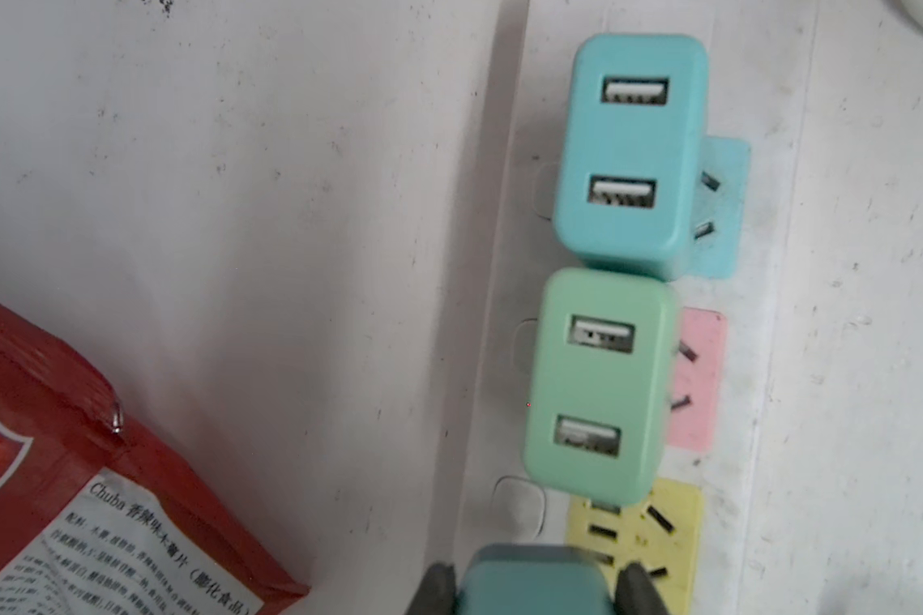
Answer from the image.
After a horizontal flip of the picture, would the white power strip sit further to the left or right than the green charger at (600, 382)?

Left.

Someone behind the camera is looking at the white power strip. Which way should they turn their head to see the teal charger at (631, 155), left or right?

Left.

Would pulling the green charger at (600, 382) to the right bring it closer to the centre of the photo?

No.

